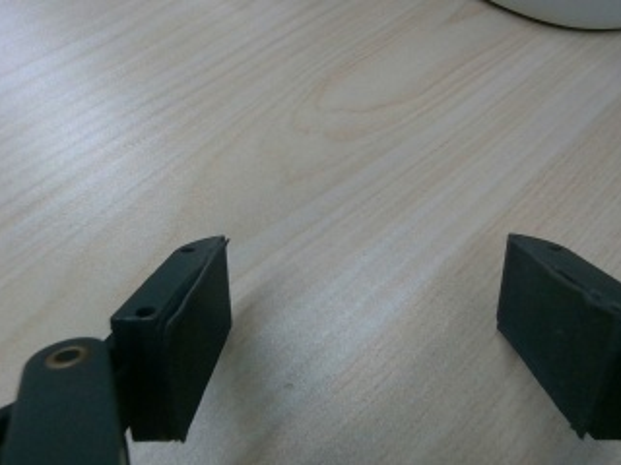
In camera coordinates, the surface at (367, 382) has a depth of 10.6 cm.
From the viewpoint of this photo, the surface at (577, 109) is 14.6 cm away.
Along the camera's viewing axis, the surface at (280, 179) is 14.1 cm out.
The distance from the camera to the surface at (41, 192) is 14.7 cm.
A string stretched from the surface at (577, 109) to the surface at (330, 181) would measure 9.4 cm.
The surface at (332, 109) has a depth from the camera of 15.6 cm.
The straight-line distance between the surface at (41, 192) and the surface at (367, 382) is 12.4 cm.
